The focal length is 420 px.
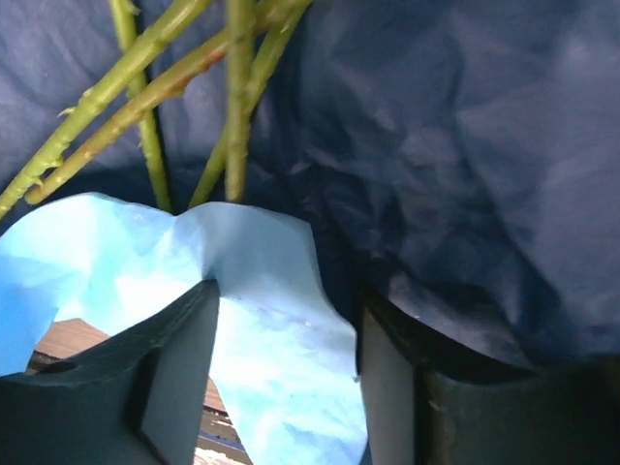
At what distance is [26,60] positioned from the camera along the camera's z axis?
0.404 feet

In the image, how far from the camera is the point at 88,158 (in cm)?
13.9

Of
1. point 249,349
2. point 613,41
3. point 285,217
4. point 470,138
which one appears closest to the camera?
point 613,41

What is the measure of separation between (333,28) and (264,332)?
95 millimetres

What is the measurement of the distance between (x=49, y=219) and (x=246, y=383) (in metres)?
0.095

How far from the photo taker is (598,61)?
79 mm

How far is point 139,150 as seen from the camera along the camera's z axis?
13.4cm

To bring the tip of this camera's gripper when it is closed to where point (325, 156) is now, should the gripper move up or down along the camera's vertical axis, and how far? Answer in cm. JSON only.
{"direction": "up", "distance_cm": 4.0}

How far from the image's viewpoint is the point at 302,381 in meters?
0.148

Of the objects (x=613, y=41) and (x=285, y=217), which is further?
(x=285, y=217)

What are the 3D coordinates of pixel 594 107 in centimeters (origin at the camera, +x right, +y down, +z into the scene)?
(5.6, -2.5, 8.5)

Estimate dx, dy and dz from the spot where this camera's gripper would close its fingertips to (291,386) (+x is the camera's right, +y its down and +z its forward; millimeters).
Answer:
(3, 36, 3)

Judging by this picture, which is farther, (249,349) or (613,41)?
(249,349)

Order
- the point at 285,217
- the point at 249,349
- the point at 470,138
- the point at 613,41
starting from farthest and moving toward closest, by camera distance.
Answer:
the point at 249,349 > the point at 285,217 > the point at 470,138 > the point at 613,41

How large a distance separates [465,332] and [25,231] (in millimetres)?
161

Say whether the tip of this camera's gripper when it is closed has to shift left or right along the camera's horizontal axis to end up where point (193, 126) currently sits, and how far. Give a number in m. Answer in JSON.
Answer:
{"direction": "left", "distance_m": 0.024}

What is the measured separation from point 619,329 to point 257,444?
0.431ft

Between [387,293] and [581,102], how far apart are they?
76mm

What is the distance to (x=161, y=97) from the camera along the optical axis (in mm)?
113

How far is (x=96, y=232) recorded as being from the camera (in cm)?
15.0

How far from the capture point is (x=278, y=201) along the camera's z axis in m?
0.129

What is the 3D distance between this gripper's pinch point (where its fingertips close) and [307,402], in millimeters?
44

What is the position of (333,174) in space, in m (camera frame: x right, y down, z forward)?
(0.006, -0.016, 0.117)

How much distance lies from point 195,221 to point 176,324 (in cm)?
4.4

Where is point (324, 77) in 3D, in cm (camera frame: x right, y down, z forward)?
(0.3, -3.6, 9.7)

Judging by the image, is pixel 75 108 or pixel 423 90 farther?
pixel 75 108

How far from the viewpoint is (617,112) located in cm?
8.4
